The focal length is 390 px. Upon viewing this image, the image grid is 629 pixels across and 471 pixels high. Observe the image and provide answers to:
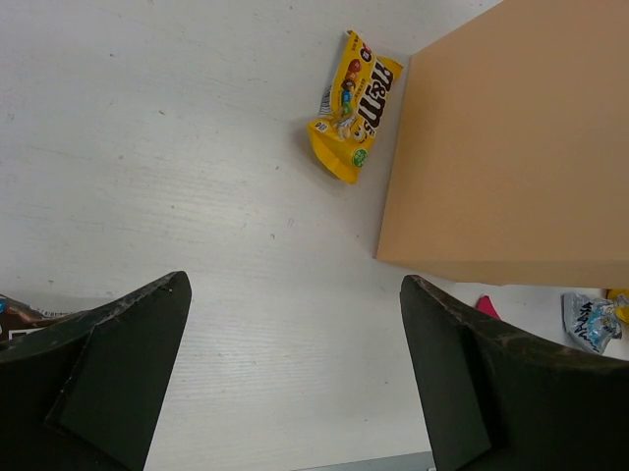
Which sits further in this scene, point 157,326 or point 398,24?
point 398,24

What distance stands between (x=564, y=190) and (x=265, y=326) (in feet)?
0.72

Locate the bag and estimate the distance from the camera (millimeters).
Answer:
[356,103], 320 millimeters

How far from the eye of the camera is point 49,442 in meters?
0.07

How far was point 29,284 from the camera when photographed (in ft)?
0.77

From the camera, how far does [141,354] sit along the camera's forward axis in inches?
4.30

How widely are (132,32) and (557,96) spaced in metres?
0.28

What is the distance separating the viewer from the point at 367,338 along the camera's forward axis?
0.35m

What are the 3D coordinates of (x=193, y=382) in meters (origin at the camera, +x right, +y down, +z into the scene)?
(-0.083, 0.104, 0.279)

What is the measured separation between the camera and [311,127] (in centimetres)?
30.1

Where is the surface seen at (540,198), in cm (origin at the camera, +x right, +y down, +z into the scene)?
(13.7, -2.4, 22.6)

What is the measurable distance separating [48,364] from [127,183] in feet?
0.70

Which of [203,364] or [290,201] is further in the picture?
[290,201]

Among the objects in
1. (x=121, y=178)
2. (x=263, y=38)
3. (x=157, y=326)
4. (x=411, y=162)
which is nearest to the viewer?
(x=157, y=326)

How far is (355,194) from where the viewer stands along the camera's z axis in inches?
13.64

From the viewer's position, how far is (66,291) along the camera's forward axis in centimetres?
24.4

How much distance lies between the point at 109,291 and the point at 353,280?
0.635 feet

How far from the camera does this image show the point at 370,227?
0.35 metres
